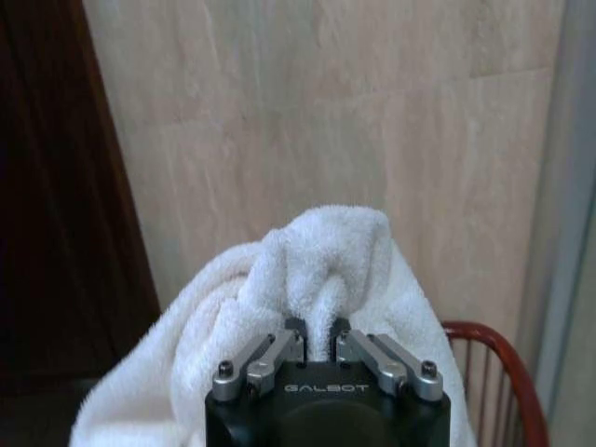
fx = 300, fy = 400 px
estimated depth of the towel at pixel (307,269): 0.213 meters
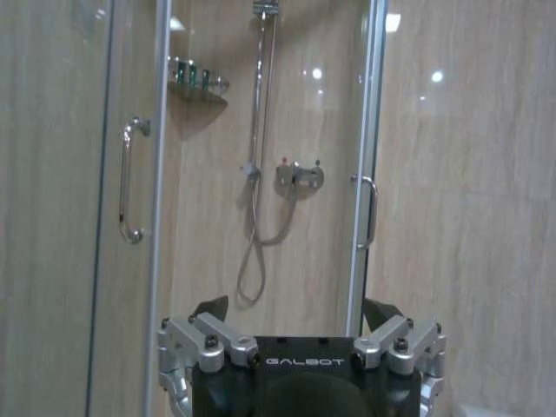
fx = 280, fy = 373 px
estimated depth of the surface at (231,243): 1.246 meters
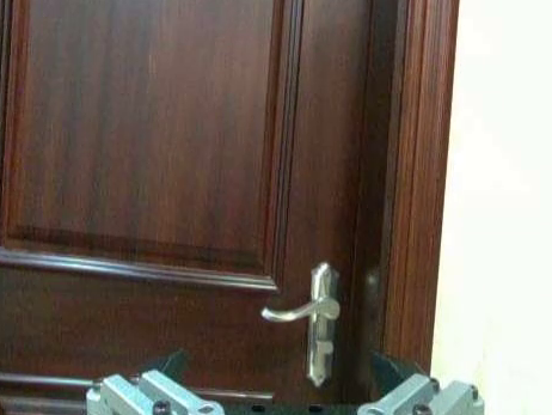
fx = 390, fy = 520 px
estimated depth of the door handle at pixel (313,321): 0.583 meters
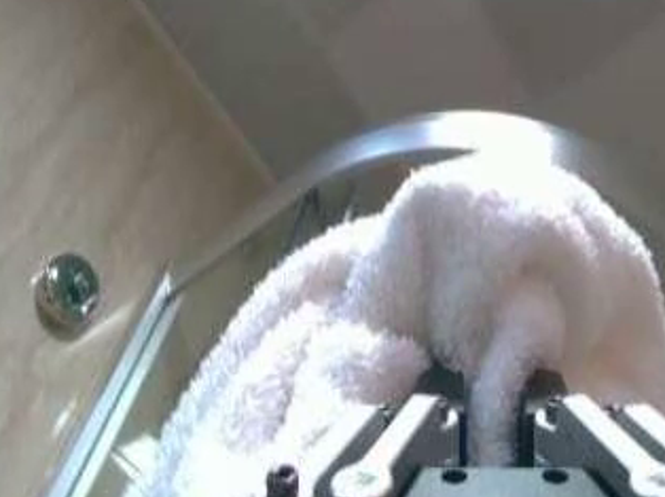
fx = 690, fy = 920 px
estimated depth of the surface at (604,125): 1.219 meters
